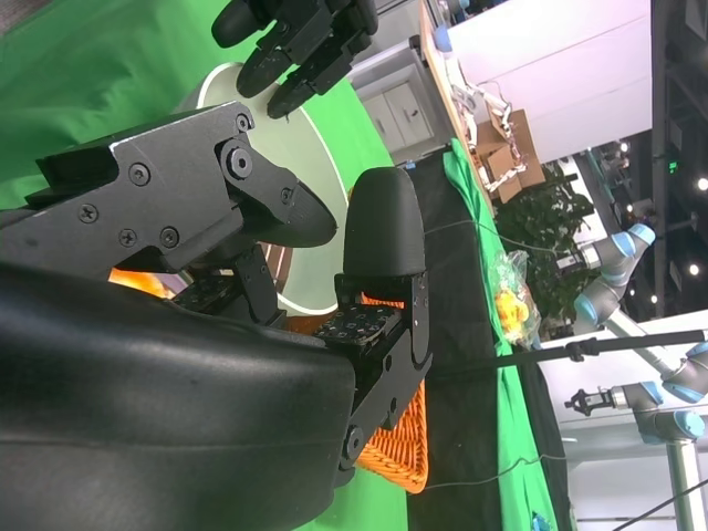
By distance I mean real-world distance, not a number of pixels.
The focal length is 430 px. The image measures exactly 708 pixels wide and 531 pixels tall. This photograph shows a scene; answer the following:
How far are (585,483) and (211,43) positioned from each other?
1840 millimetres

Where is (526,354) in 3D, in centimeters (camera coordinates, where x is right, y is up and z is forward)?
(36.4, -19.5, 93.0)

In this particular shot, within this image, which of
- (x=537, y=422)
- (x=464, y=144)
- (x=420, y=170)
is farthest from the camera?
(x=464, y=144)

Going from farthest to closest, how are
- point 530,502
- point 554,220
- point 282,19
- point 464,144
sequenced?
point 554,220
point 464,144
point 530,502
point 282,19

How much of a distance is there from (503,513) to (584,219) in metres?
4.124

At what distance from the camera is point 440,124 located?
2226mm

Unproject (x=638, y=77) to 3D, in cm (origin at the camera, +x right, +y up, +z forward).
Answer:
(150.3, 99.8, 227.8)

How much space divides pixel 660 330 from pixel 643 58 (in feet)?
4.688

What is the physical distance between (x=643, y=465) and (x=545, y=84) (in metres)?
1.853

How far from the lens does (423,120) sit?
7.276ft

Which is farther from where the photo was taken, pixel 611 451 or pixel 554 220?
pixel 554 220

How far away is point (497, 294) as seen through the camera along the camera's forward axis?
1.121 m

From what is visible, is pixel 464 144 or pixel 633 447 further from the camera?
pixel 464 144

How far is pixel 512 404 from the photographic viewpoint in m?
0.948

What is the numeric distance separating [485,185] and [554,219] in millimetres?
2391

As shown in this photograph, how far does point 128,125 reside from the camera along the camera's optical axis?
32.3 centimetres

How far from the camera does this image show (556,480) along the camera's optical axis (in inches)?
43.37

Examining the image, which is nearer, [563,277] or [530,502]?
[530,502]

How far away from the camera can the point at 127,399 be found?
0.204 ft

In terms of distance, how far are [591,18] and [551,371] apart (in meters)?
1.722

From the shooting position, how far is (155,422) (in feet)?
0.214

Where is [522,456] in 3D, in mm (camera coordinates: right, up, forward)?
(350, -407, 907)

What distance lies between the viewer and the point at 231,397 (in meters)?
0.075
